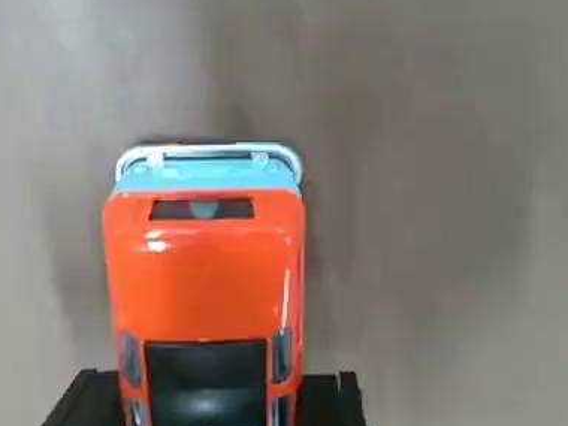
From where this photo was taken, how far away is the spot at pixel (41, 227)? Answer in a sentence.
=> The distance between the lens and the spot at pixel (41, 227) is 6.6 in.
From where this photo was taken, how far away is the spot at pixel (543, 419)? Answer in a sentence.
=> The distance between the lens and the spot at pixel (543, 419) is 8.2 in.
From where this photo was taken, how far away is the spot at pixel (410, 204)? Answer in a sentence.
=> The distance between the lens and the spot at pixel (410, 204) is 6.9 in.
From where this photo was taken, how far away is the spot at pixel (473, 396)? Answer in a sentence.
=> The distance between the lens and the spot at pixel (473, 396) is 7.9 in.
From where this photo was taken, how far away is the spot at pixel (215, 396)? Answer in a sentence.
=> The distance between the lens and the spot at pixel (215, 396) is 4.8 in.
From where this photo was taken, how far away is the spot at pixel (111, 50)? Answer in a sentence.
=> The distance between the lens and the spot at pixel (111, 50) is 6.0 in.
